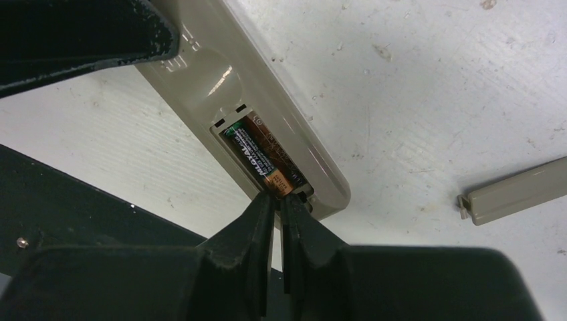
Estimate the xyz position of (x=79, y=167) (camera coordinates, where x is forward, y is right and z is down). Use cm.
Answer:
(18.0, -12.6, 0.5)

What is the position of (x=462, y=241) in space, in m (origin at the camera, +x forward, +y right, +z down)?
(0.182, 0.115, 0.052)

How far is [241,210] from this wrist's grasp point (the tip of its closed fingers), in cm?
4.5

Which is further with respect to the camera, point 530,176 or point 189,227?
point 189,227

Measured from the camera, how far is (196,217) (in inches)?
7.56

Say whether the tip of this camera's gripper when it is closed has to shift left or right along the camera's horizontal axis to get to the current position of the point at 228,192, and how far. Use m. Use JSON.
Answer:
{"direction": "left", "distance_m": 0.030}

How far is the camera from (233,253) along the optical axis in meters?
0.070

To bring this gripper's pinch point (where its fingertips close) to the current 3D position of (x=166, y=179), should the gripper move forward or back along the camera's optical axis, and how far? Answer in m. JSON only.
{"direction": "forward", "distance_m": 0.029}

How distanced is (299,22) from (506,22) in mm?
88

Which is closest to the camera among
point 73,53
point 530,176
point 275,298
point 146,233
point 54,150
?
point 73,53

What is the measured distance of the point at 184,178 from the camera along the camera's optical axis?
178 mm

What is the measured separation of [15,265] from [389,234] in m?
0.290

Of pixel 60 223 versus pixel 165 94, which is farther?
pixel 60 223

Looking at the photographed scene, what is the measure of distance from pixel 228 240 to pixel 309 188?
2.86 inches

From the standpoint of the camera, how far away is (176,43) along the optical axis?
119 millimetres

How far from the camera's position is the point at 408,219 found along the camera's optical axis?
0.583 ft

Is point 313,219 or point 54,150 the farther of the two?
point 54,150

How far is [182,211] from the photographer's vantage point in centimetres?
19.1

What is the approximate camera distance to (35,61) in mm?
85

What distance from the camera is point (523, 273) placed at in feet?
0.628

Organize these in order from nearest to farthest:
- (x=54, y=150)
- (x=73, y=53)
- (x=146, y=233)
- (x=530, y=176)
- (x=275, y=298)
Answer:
(x=73, y=53)
(x=530, y=176)
(x=54, y=150)
(x=146, y=233)
(x=275, y=298)

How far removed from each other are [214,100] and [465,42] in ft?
0.377

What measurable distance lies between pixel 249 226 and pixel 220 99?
0.211ft

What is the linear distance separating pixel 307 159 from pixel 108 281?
0.384 ft

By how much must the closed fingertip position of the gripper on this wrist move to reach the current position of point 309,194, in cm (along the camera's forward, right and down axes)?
(-0.2, 1.7, -0.1)

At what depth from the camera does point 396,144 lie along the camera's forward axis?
154 mm

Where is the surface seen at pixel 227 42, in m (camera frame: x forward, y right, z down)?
(0.123, -0.023, -0.050)
